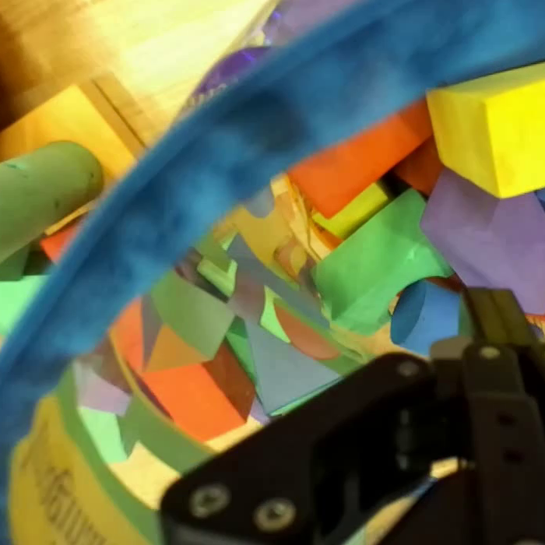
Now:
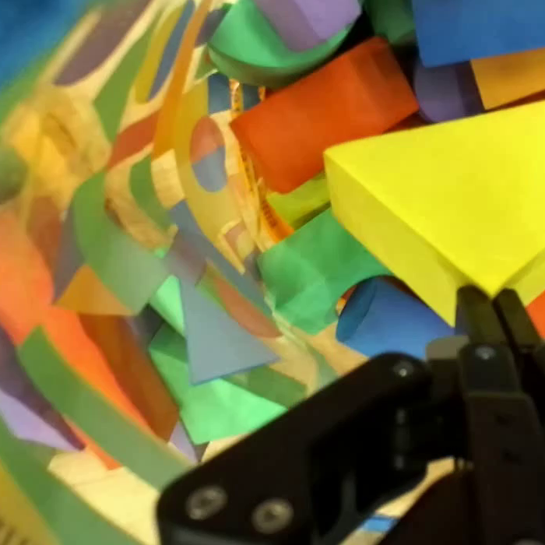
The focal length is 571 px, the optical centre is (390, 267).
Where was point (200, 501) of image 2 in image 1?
on the gripper
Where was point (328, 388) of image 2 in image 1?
on the gripper
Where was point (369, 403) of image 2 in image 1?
on the gripper
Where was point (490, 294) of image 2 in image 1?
moved
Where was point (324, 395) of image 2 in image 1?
on the gripper
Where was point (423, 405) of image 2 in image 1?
on the gripper
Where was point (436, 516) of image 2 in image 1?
on the gripper
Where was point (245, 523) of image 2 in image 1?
on the gripper
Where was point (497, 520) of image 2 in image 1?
on the gripper
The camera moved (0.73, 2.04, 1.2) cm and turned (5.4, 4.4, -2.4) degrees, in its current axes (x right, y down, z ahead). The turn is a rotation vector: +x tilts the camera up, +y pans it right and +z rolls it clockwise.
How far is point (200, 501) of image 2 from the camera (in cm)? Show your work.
In image 1: it moves with the camera, so can't triangulate
Estimated depth ≈ 8.3 cm
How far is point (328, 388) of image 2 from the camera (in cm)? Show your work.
In image 1: it moves with the camera, so can't triangulate
Estimated depth ≈ 11.1 cm
